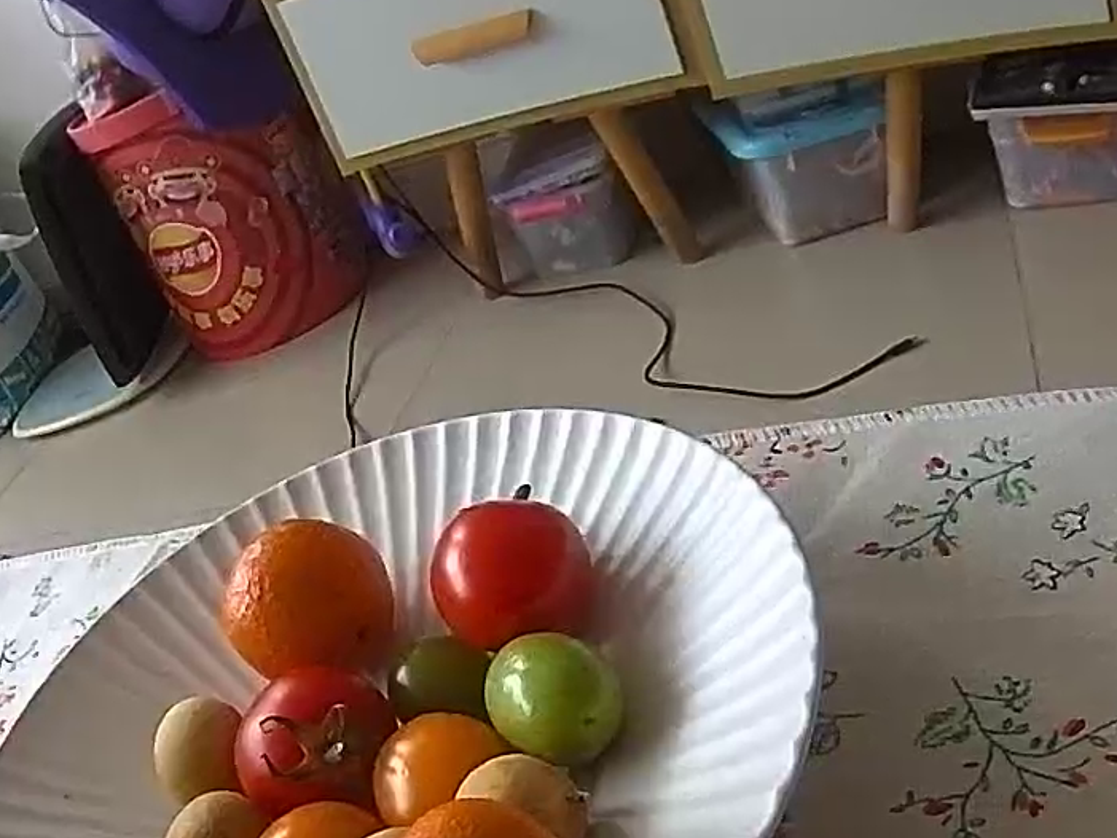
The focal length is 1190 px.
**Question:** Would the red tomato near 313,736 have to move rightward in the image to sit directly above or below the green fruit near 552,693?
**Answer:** yes

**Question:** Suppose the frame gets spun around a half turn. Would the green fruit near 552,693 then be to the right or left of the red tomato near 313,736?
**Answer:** left

